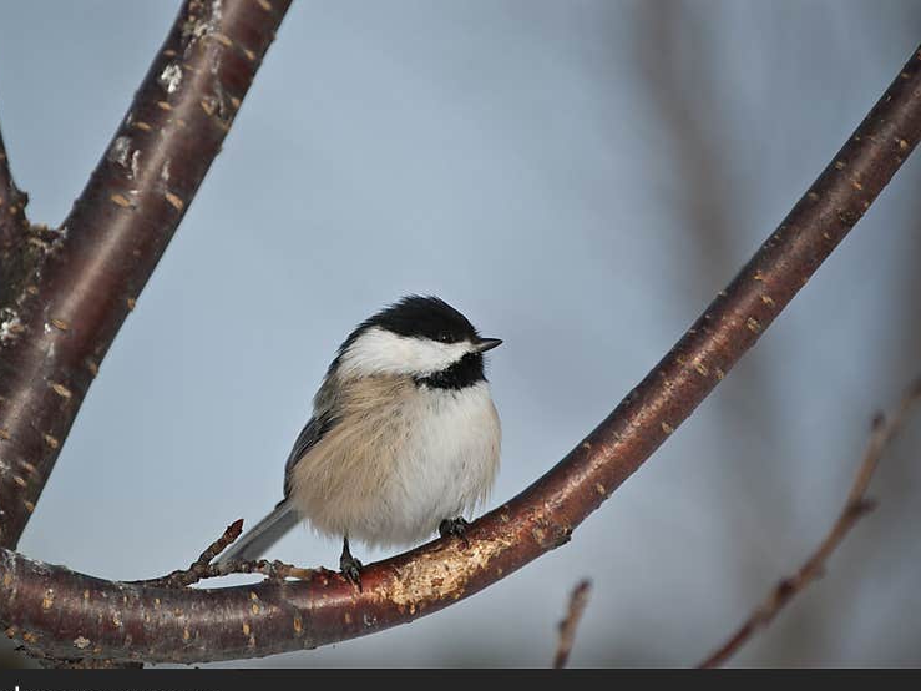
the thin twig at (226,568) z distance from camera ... 412 millimetres
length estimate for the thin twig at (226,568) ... 48 millimetres
